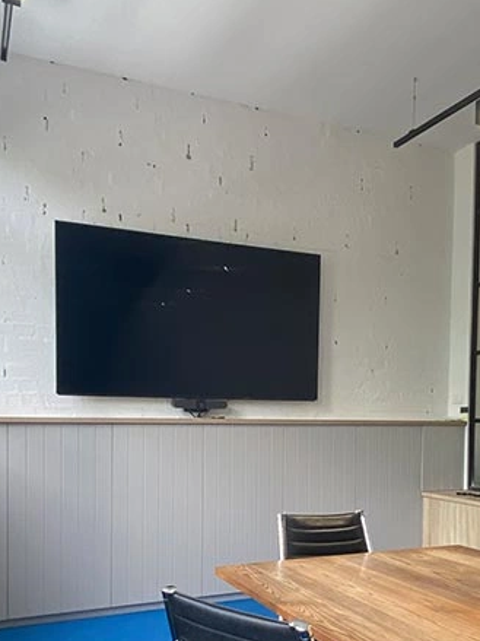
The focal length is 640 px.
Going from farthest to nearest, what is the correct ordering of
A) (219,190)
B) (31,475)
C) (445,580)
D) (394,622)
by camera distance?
(219,190) > (31,475) > (445,580) > (394,622)

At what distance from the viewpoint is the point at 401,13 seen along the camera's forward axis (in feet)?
12.7

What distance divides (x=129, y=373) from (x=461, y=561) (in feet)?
8.34

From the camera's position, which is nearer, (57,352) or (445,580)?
(445,580)

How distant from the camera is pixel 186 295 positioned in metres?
4.54

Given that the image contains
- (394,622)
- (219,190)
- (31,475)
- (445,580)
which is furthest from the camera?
(219,190)

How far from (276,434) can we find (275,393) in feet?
0.99

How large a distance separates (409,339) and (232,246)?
167 cm

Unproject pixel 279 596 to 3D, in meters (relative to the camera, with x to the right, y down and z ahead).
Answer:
(0.13, 0.90, 1.93)

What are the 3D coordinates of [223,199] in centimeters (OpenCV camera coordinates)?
(-11, -79, 482)

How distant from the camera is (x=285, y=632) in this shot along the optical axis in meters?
1.17

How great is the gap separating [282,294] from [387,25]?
1752 mm

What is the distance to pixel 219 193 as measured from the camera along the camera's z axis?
4.82 metres

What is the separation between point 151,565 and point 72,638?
743mm

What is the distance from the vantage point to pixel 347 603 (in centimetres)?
185

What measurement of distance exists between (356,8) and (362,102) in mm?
1111

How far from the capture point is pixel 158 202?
4623mm

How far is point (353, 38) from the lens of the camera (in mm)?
4114

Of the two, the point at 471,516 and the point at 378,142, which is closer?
the point at 471,516

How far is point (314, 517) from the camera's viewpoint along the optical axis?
2.87 m

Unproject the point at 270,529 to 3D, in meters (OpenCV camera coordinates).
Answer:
(0.23, 1.55, 4.48)

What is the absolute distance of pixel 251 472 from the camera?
4.49 metres

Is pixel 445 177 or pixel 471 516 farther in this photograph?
pixel 445 177
